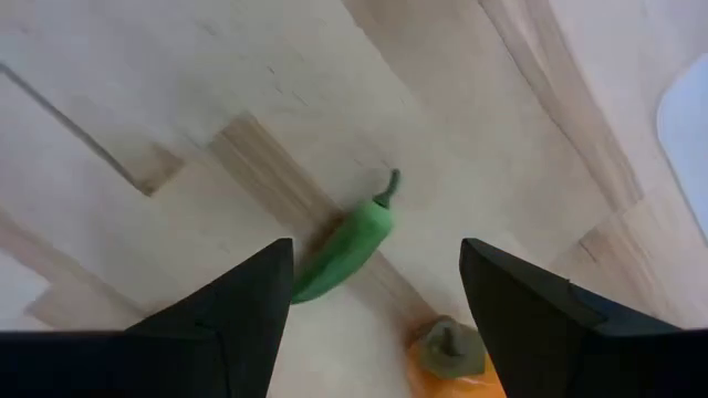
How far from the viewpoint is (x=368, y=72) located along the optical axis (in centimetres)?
11.8

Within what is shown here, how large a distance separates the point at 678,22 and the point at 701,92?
0.028m

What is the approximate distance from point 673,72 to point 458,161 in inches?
3.66

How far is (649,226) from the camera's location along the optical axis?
0.509 ft

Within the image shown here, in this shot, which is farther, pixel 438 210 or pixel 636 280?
pixel 636 280

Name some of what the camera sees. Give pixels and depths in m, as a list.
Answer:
- small green chili pepper (353, 249): 0.122 m

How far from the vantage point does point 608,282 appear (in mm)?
159

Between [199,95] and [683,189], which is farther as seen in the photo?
[683,189]

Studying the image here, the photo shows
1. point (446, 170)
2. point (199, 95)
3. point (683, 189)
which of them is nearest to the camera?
point (199, 95)

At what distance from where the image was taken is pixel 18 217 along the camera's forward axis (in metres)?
0.111

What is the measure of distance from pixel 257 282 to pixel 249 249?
53 millimetres

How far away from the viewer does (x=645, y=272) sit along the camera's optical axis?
0.161m

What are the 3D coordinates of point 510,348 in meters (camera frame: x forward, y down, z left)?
(0.084, 0.036, -0.037)

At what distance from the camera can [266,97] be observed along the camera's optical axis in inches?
4.51

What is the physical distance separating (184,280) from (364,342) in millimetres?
73

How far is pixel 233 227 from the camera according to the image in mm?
123

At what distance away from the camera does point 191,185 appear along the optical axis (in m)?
0.117

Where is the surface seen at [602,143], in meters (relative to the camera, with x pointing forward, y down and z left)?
(0.140, -0.022, -0.099)
